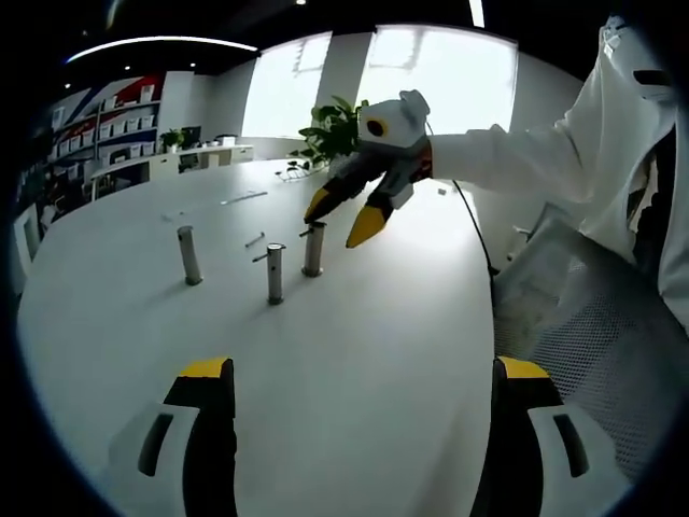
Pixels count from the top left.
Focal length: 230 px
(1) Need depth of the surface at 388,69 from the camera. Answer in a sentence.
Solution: By my estimate, the surface at 388,69 is 1.888 m from the camera.
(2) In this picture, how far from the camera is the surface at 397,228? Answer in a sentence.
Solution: The camera sees the surface at 397,228 at a depth of 0.491 m.
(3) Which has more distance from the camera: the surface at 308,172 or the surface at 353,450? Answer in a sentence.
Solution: Of the surface at 353,450 and the surface at 308,172, the more remote from the camera is the surface at 308,172.
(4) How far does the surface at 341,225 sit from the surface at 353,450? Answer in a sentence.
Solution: In the real scene, the surface at 353,450 and the surface at 341,225 are separated by 0.388 m, point to point.
